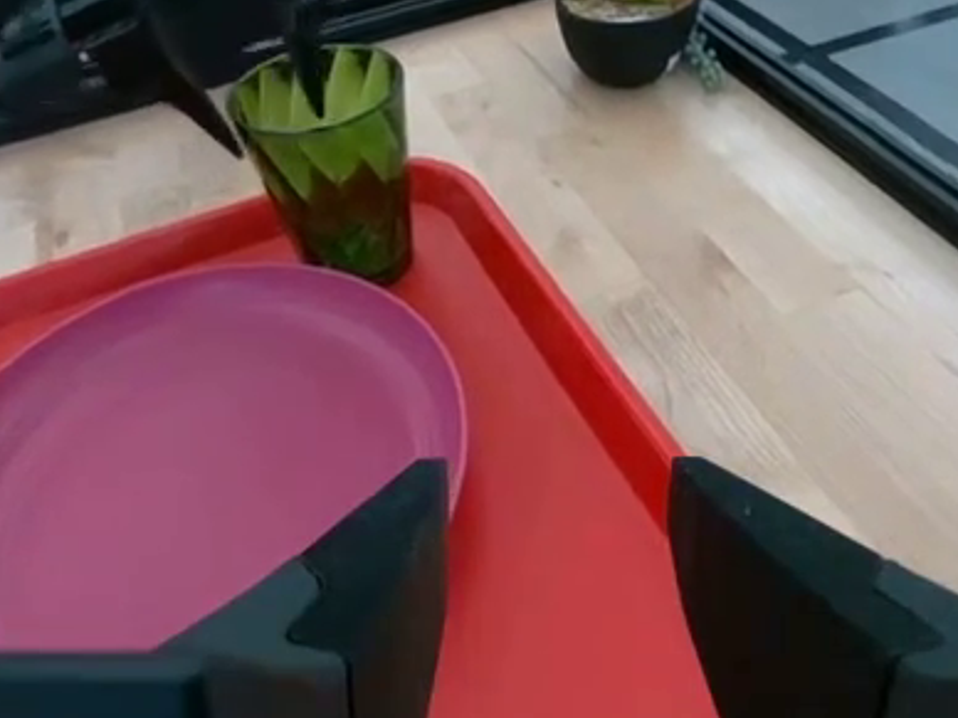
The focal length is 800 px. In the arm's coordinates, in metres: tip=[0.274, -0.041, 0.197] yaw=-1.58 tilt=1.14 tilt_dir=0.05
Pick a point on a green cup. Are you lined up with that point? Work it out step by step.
Green cup: pixel (332, 151)
Going straight down, the gripper lands: below the picture
Error right in the picture ≈ -0.098 m
Error up in the picture ≈ 0.278 m
Picture right, in the arm's axes = (cos(yaw), sin(yaw)) = (cos(-1.58), sin(-1.58)) = (-0.009, -1.000)
Picture up, in the arm's axes = (-sin(yaw), cos(yaw)) = (1.000, -0.009)
Move = error right × picture right + error up × picture up = -0.098 × (-0.009, -1.000) + 0.278 × (1.000, -0.009) = (0.279, 0.095) m
Target = tip + move = (0.274, -0.041) + (0.279, 0.095) = (0.553, 0.054) m
Distance to move = √(0.279² + 0.095²) = 0.295 m
Lined up (within 0.02 m)? 0.295 ≥ 0.02, so no
